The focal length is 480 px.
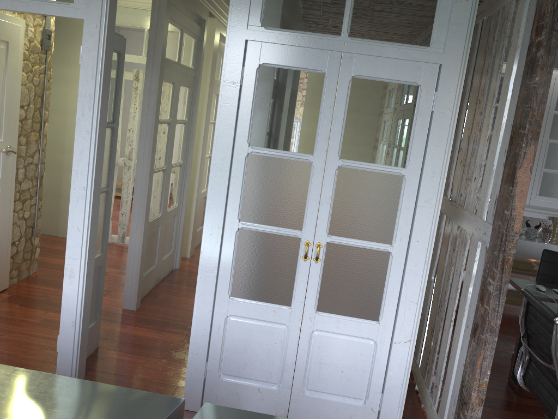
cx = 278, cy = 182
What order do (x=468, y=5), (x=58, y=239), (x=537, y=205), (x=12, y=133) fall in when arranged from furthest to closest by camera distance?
(x=58, y=239), (x=537, y=205), (x=12, y=133), (x=468, y=5)

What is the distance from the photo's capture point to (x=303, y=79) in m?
2.61

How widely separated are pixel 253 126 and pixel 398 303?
4.19 feet

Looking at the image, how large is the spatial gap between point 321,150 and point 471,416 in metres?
1.56

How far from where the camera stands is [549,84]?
7.28ft

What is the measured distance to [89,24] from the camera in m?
2.66

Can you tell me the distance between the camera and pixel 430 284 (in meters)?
3.57

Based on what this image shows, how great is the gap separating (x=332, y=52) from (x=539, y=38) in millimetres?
985

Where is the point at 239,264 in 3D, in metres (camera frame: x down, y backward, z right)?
(0.47, -2.77, -0.23)

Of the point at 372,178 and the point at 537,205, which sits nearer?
the point at 372,178

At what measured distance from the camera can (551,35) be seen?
7.20 feet

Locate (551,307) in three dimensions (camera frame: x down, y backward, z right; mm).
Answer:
(885, -3420, 1933)

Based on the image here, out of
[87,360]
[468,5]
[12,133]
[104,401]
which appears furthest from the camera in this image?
[12,133]

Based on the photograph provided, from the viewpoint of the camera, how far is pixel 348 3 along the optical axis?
2.53 m

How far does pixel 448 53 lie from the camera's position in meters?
2.50

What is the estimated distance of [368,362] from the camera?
276cm

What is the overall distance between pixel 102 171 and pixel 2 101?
4.40 ft

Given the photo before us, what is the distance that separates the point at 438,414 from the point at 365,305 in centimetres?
88

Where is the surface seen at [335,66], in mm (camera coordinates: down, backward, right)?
(-619, -2571, 303)

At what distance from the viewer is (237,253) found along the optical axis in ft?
9.08

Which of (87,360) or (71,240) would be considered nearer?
(71,240)

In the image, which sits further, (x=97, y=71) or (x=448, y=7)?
(x=97, y=71)

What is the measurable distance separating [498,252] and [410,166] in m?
0.61
